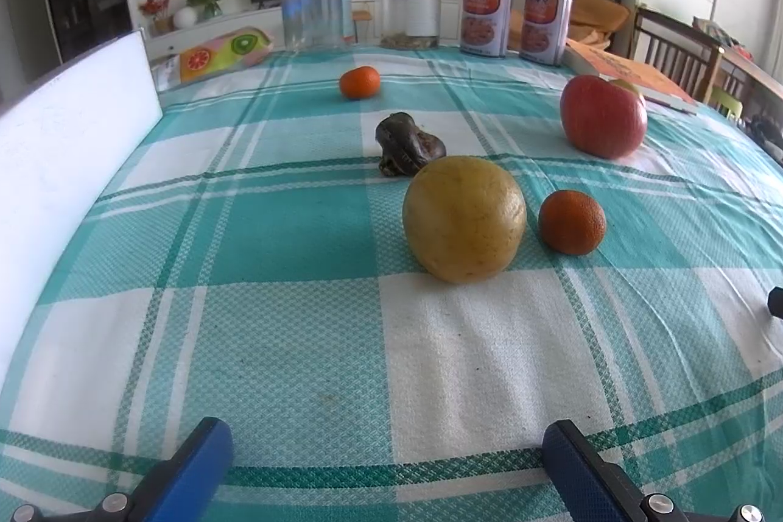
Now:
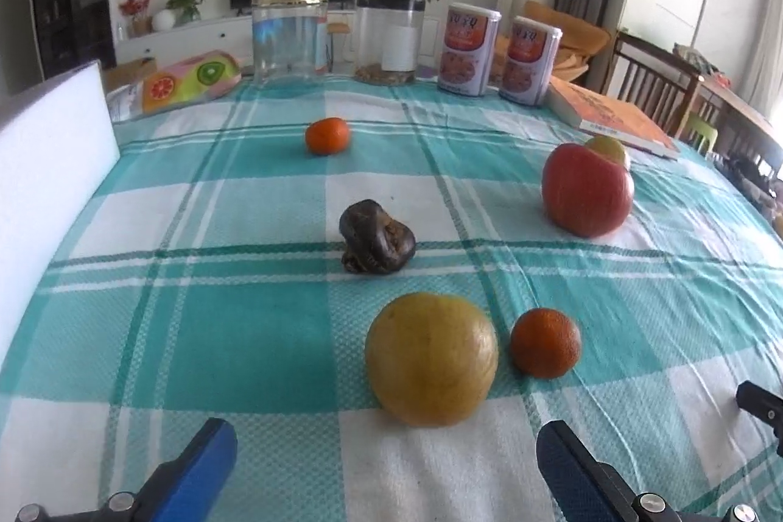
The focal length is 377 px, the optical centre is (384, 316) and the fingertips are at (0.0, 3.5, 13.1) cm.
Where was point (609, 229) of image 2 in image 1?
[627, 151]
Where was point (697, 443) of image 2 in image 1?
[734, 336]
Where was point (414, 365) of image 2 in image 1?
[448, 203]
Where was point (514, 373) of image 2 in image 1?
[545, 250]
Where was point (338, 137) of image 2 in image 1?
[370, 82]
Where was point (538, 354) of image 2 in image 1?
[566, 227]
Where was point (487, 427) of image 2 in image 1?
[523, 293]
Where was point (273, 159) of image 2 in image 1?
[310, 105]
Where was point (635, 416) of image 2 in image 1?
[669, 300]
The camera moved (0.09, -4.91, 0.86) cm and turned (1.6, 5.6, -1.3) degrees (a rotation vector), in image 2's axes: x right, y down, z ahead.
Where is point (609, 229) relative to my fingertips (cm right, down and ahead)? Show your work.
Match in image 1: (627, 151)
Lens distortion: too large to triangulate
Depth ≈ 21.6 cm
Right of the camera ≈ 15.1 cm
Down from the camera ≈ -5.8 cm
Offset = (right, down, depth) - fingertips = (15.1, -5.8, 21.6) - (0.0, 3.5, 13.1) = (15.1, -9.3, 8.5) cm
Would the fingertips close on that exact spot? no
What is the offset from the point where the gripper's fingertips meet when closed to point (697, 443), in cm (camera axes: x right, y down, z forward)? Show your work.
Match in image 1: (734, 336)
Lens distortion: too large to triangulate
Depth ≈ 13.8 cm
Right of the camera ≈ 16.4 cm
Down from the camera ≈ 6.7 cm
Offset = (right, down, depth) - fingertips = (16.4, 6.7, 13.8) - (0.0, 3.5, 13.1) = (16.4, 3.2, 0.7) cm
Would the fingertips close on that exact spot? no
